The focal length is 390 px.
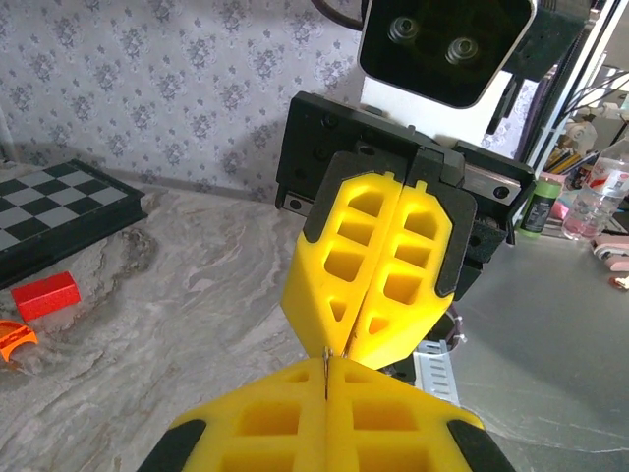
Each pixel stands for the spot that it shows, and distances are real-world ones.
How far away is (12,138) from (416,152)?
93.1cm

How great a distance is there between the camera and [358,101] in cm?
67.3

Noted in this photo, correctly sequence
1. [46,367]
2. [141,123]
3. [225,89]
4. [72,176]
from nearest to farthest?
1. [46,367]
2. [72,176]
3. [225,89]
4. [141,123]

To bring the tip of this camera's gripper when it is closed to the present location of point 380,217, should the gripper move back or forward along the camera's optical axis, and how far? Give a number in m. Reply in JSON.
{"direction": "forward", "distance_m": 0.030}

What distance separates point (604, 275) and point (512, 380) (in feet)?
1.155

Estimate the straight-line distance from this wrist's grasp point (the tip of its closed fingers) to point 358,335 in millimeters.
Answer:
18

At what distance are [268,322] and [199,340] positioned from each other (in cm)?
8.7

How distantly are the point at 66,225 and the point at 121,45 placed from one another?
0.341m

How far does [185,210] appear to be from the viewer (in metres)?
0.663

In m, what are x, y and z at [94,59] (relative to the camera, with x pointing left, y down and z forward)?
(0.397, -0.313, 0.674)

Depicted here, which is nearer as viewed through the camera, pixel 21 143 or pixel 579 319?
pixel 579 319

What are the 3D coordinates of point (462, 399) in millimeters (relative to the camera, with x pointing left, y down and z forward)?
(-162, 185, 435)

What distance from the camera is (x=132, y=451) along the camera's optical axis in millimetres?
344

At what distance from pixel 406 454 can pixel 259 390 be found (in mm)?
29

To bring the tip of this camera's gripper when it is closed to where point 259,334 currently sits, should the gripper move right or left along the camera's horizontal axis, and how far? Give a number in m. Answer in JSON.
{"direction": "left", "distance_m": 0.073}

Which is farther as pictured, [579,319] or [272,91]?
[272,91]

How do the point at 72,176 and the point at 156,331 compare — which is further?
the point at 72,176

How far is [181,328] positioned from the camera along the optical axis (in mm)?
460

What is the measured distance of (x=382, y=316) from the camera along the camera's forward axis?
11.0 centimetres

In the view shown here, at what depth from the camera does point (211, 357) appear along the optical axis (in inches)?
17.10

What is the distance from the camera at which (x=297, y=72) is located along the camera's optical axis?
65.6 cm

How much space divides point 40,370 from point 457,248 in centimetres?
44.9

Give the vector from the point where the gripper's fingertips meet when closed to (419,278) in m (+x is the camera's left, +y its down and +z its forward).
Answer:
(-0.029, -0.022, 0.023)

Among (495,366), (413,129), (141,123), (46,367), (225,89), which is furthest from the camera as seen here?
(141,123)

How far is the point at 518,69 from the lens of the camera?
11.8 centimetres

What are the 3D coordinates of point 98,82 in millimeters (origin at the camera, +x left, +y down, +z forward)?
(402, -282, 696)

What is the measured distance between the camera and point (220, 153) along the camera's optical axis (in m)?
0.756
